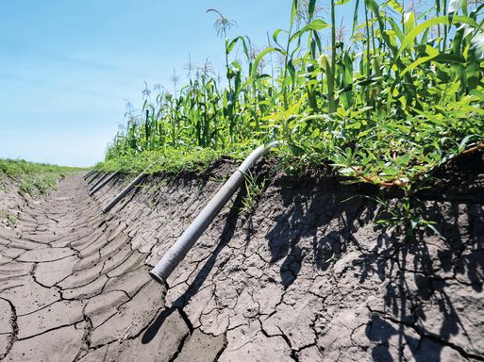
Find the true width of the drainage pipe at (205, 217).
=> 0.2 ft
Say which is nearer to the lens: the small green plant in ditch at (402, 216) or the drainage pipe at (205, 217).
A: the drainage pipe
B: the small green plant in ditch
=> B
